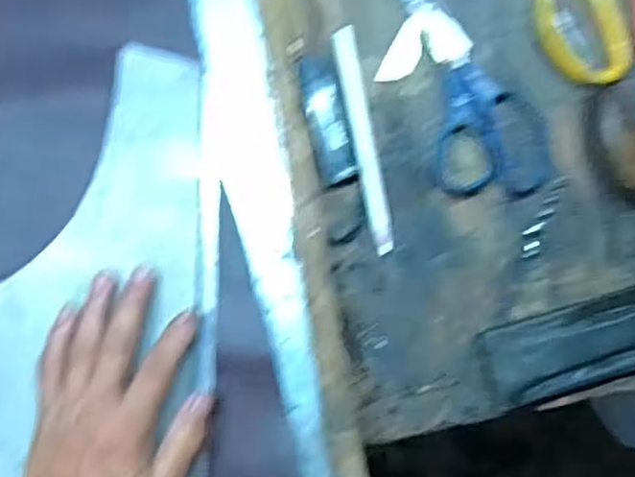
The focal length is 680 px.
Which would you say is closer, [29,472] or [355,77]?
[29,472]

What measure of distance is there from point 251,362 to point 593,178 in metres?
0.244

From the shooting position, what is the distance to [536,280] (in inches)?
17.32

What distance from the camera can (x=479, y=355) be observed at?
436 mm

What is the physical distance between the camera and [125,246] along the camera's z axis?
415 millimetres

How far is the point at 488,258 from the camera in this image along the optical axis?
17.39 inches

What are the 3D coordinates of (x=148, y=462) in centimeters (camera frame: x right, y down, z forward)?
(-9.6, 12.7, 37.4)

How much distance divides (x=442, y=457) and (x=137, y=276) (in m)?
1.113

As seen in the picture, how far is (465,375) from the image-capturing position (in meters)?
0.438

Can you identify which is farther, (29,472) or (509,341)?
(509,341)

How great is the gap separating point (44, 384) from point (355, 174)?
0.759ft

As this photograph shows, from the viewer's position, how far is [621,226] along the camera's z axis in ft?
1.457

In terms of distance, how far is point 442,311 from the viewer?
44.4 cm

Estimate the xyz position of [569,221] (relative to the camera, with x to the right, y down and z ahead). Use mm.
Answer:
(160, -10, 440)

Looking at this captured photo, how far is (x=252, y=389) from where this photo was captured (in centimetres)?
41.1

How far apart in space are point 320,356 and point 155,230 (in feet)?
0.419

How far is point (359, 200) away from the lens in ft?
1.468

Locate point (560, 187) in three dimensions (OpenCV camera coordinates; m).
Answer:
(0.154, -0.031, 0.440)

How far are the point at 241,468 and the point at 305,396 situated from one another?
6.0 cm

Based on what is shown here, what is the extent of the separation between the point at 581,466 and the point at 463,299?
1.078 metres
